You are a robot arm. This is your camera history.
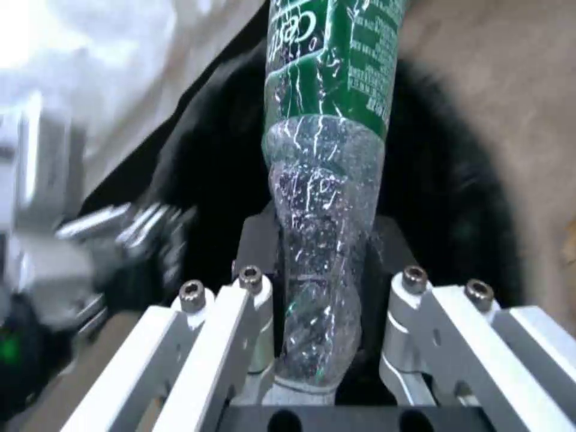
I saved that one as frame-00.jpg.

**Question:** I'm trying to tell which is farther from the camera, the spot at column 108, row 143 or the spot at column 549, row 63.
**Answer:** The spot at column 549, row 63 is further away.

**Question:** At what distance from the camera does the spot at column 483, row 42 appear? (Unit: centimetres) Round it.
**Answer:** Maybe 79 cm.

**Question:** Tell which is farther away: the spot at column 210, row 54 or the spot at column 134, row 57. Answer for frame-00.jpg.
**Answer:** It would be the spot at column 210, row 54.

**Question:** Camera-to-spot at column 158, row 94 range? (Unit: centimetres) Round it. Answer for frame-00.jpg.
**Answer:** Roughly 50 cm from the viewpoint.

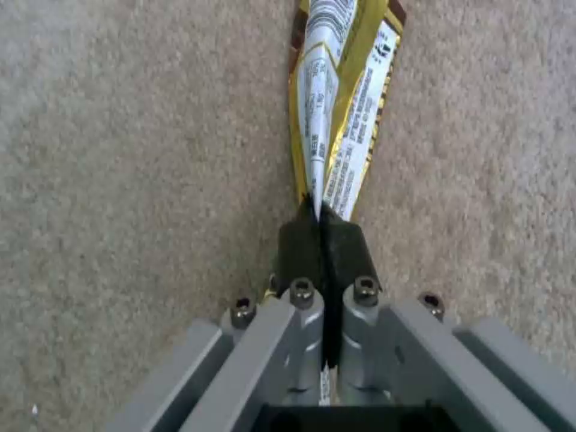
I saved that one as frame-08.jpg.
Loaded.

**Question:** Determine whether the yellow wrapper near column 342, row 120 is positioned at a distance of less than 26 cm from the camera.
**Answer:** Yep

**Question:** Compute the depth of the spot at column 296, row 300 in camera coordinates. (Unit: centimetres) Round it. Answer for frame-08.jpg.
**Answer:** 9 cm, roughly.

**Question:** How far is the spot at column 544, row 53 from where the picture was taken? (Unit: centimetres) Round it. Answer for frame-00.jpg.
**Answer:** 70 cm from the camera.

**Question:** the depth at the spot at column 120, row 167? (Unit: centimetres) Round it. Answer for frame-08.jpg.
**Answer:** It's about 13 cm away.

